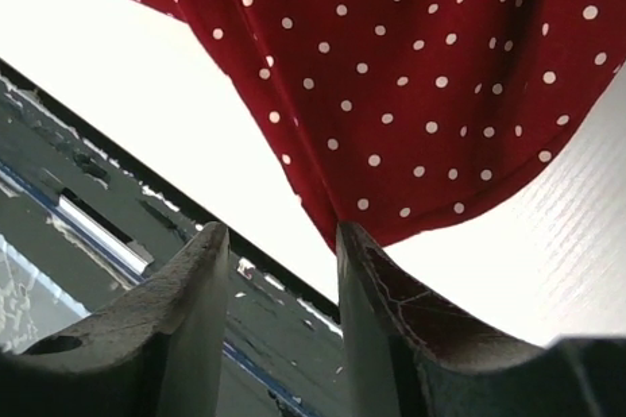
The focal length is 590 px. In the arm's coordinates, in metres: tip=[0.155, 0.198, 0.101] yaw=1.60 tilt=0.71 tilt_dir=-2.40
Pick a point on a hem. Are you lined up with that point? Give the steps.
Hem: pixel (476, 207)
Going straight down, the gripper lands at: (323, 197)
Offset right in the image ≈ 0.039 m
Offset up in the image ≈ -0.005 m
Image right, in the arm's axes = (cos(yaw), sin(yaw)) = (cos(1.60), sin(1.60)) = (-0.029, 1.000)
Image up, in the arm's axes = (-sin(yaw), cos(yaw)) = (-1.000, -0.029)
Move = offset right × image right + offset up × image up = 0.039 × (-0.029, 1.000) + (-0.005) × (-1.000, -0.029) = (0.004, 0.039) m
Target = tip + move = (0.155, 0.198) + (0.004, 0.039) = (0.159, 0.237) m
Distance to move = √(0.004² + 0.039²) = 0.039 m
Lined up (within 0.02 m)? 0.039 ≥ 0.02, so no
